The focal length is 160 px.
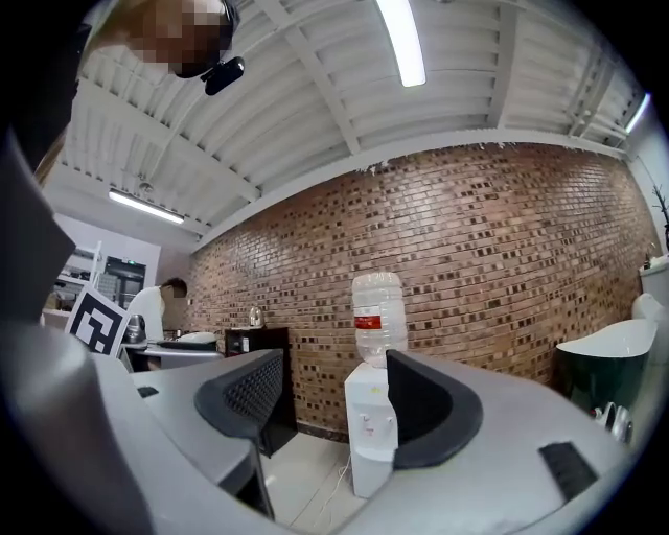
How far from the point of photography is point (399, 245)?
1.114 metres

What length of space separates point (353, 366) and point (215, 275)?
2.270m

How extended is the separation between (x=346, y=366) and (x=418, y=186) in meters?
1.555

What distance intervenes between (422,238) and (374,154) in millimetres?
1031

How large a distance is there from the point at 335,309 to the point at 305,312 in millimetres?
277

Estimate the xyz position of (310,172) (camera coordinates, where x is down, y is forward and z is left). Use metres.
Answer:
(-1.139, 1.649, 0.297)

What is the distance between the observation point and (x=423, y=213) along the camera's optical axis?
108.0 centimetres

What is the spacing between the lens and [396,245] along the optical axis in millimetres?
1122

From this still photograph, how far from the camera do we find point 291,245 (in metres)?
1.524

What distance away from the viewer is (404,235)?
111.3 cm

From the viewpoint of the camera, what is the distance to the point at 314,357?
3.943 feet

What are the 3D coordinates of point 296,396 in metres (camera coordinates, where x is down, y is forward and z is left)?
(1.153, 1.185, 0.366)

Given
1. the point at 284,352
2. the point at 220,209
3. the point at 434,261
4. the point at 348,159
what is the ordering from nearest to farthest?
1. the point at 434,261
2. the point at 284,352
3. the point at 348,159
4. the point at 220,209

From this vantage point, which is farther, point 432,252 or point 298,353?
point 298,353

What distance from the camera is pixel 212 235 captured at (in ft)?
7.698

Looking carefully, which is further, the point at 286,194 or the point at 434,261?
the point at 286,194

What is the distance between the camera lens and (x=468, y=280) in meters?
0.875
